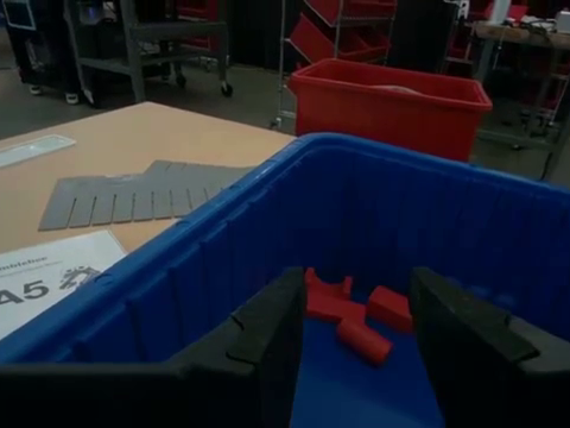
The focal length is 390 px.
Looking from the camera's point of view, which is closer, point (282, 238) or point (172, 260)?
point (172, 260)

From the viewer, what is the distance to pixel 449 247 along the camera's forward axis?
395mm

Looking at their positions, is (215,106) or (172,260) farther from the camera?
(215,106)

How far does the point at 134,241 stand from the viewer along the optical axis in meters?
0.618

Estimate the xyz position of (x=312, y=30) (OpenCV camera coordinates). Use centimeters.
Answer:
(21.6, -138.2, 288.7)

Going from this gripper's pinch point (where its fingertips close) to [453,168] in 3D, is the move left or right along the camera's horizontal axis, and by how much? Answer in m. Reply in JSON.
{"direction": "right", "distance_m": 0.146}

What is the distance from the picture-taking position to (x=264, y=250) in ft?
1.168

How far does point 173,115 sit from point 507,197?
3.352 ft

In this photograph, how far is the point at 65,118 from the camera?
321.5 cm

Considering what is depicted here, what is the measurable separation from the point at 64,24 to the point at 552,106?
4.259 metres

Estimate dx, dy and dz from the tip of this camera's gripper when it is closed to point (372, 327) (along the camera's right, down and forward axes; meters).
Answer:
(0.084, 0.116, 0.344)

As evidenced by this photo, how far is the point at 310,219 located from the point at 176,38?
3.645m

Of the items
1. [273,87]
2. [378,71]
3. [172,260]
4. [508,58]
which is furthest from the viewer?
[273,87]

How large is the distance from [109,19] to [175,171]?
341.7 cm

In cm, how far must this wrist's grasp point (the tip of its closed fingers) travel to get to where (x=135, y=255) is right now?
16.6

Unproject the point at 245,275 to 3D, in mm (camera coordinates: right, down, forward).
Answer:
(-32, 51, 328)

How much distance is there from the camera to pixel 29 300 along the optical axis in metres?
0.465

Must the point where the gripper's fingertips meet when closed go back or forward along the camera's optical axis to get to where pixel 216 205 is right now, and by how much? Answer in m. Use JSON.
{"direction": "forward", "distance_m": 0.177}

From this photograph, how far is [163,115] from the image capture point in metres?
1.165

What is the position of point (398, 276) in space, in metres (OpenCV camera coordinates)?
(0.136, 0.075, 0.448)

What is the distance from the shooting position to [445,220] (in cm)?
38.6

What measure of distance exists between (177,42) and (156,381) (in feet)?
14.126

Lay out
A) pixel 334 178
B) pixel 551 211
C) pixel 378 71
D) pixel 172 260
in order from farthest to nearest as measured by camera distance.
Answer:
pixel 378 71 > pixel 334 178 > pixel 551 211 > pixel 172 260

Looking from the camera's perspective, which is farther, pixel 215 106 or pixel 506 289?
pixel 215 106

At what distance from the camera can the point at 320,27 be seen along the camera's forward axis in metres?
2.939

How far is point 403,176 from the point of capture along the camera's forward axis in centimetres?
39.8

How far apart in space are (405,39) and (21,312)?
12.319 feet
